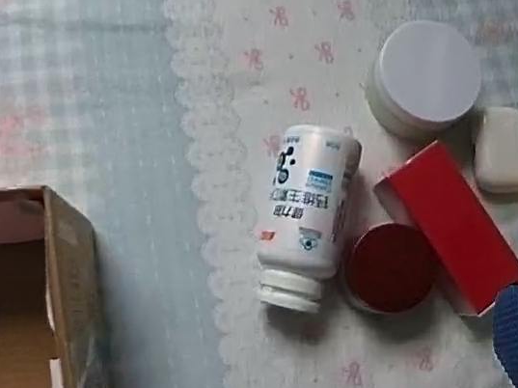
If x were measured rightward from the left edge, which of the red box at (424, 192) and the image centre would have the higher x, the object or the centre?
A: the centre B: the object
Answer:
B: the object
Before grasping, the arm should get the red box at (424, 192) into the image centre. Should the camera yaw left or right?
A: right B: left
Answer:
A: right
